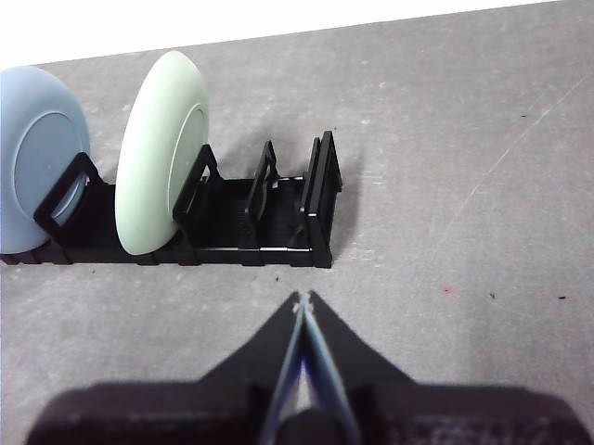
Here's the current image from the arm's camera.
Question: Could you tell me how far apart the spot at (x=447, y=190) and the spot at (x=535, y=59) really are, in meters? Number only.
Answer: 0.270

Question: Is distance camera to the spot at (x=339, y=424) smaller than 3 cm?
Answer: no

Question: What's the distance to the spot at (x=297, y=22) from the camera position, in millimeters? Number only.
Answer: 760

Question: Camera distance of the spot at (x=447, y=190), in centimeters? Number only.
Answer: 44.7

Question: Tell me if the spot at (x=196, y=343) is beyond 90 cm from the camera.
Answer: no

